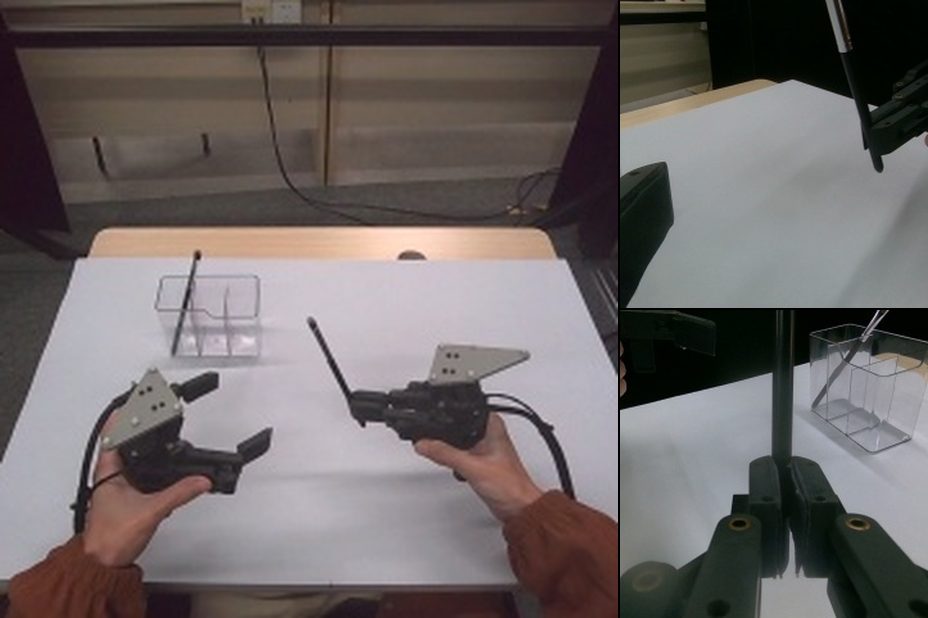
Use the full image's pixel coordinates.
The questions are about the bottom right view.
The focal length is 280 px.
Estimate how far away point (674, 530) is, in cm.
24.6
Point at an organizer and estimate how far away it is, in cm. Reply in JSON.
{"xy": [870, 387], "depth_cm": 25.7}
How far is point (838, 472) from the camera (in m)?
0.278
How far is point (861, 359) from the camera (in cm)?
32.1
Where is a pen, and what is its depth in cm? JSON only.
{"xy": [781, 387], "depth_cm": 8.2}
